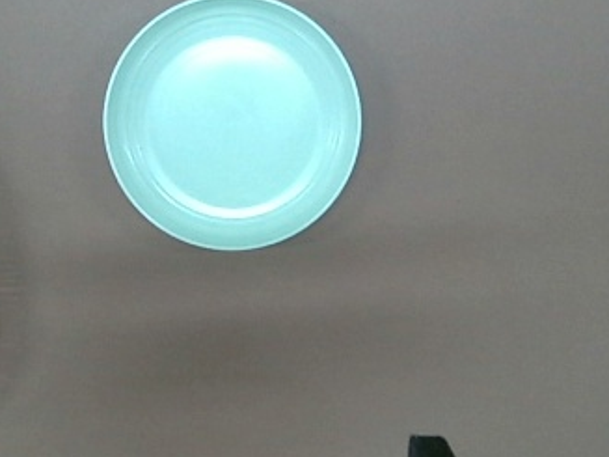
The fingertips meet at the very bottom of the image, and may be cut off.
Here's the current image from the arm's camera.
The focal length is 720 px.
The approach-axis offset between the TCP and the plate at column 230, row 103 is 416 mm.
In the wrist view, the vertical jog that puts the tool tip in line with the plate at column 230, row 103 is 85 mm up.
